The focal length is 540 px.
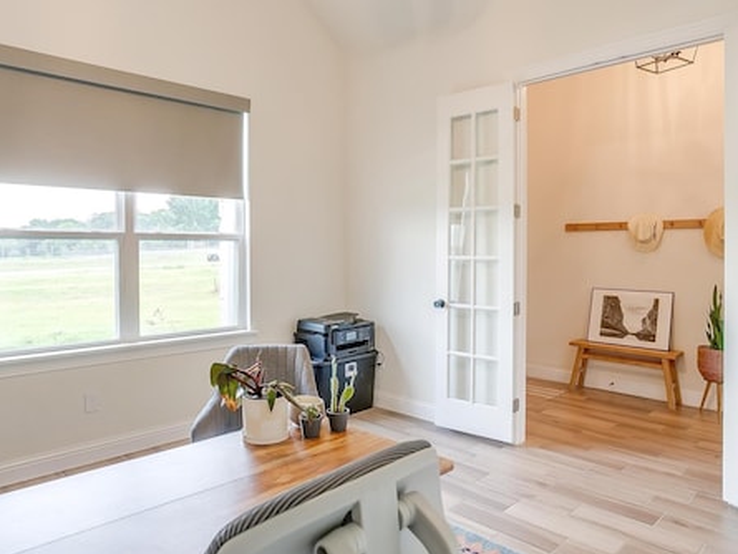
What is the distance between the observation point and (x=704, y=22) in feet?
8.92

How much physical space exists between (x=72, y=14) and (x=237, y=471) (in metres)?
2.87

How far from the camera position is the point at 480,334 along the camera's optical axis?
12.3ft

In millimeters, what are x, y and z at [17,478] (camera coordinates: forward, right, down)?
(3007, -1905, 1086)

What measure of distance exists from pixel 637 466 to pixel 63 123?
3866mm

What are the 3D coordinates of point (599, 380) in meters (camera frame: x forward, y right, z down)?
(5.00, 2.10, 0.94)

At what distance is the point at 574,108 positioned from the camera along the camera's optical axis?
5.08m

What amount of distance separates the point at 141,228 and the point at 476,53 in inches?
100.0

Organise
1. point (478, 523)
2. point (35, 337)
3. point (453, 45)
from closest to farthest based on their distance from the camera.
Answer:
point (478, 523) → point (35, 337) → point (453, 45)

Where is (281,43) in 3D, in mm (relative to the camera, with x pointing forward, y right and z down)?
(4058, -671, -1785)

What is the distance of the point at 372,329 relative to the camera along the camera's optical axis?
14.2 feet

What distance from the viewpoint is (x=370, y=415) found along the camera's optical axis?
14.0 feet

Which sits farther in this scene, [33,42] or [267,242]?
[267,242]

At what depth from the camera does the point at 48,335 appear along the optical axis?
10.4ft

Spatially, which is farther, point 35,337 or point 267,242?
point 267,242

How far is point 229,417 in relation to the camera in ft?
7.52

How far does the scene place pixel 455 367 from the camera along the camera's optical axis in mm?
3889

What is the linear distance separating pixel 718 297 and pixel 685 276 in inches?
13.2

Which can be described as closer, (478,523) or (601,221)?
(478,523)

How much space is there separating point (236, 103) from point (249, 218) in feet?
2.67

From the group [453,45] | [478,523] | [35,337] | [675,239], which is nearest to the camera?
[478,523]

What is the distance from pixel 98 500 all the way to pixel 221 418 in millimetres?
914

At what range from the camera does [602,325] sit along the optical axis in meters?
4.94
